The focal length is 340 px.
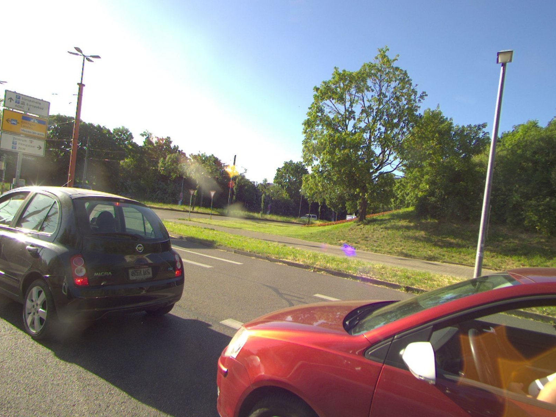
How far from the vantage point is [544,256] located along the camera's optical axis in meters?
15.0

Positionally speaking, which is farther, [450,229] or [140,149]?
[140,149]

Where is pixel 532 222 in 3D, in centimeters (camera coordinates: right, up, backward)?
(1265, -67, -1713)

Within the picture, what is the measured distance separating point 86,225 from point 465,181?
2128 centimetres

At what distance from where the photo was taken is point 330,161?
20.0m

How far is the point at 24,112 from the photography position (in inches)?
790

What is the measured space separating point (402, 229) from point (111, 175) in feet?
212

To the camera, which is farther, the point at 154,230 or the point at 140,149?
the point at 140,149

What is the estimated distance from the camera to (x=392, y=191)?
20155mm

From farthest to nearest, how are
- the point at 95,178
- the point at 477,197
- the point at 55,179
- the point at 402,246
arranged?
1. the point at 95,178
2. the point at 55,179
3. the point at 477,197
4. the point at 402,246

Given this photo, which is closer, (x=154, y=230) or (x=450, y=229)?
(x=154, y=230)

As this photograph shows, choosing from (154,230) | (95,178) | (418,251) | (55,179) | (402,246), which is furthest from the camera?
(95,178)

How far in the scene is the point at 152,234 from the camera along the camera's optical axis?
418cm

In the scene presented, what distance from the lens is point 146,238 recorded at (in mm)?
4064

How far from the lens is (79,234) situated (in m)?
3.48

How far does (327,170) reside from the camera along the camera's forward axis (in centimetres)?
2101

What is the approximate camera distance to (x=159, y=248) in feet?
13.6

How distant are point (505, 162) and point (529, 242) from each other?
15.6 ft

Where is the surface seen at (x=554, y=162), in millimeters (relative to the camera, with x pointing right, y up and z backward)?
(15534, 2477, -19443)

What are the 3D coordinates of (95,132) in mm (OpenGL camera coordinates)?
(-34049, 13497, -63916)

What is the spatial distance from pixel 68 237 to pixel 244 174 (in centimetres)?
6112

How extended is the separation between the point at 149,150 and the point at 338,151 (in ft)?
207

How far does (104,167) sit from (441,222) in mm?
60647
